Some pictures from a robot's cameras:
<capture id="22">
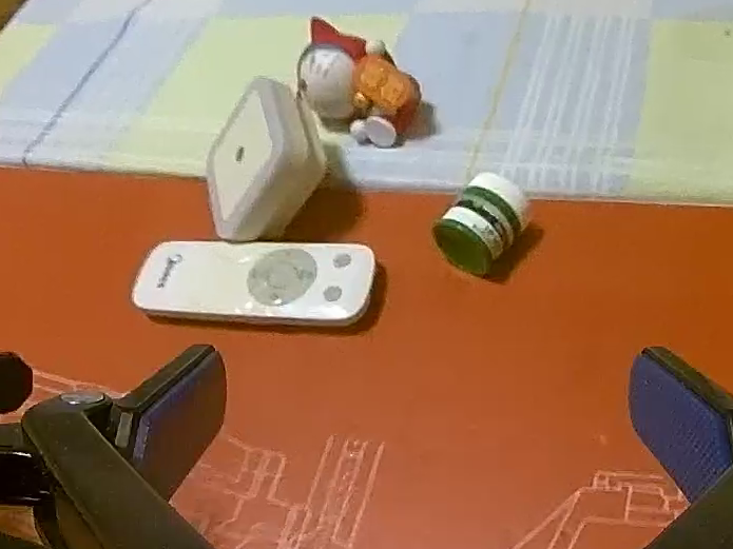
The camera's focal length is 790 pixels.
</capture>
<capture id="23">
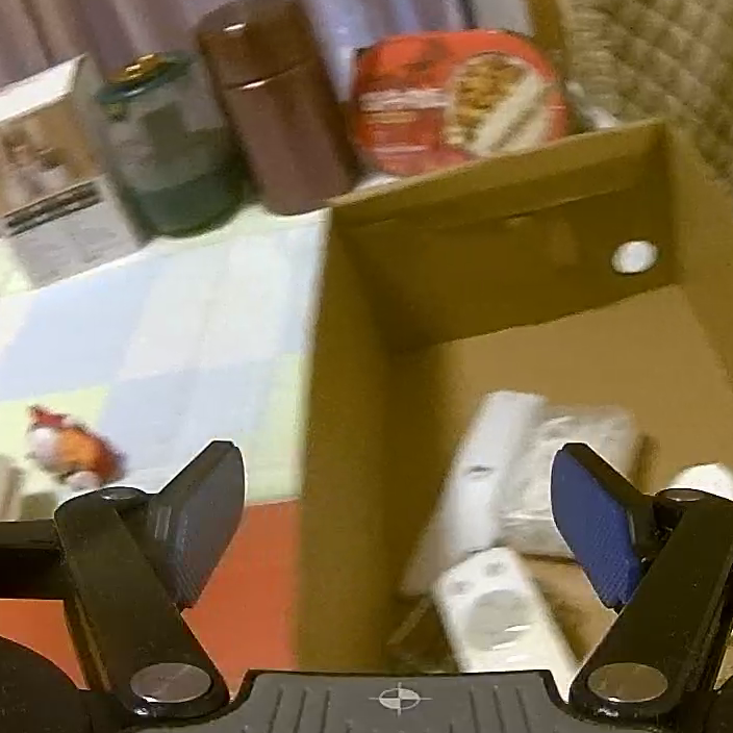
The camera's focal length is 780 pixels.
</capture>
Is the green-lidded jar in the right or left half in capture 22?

right

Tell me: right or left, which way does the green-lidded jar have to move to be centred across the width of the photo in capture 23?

right

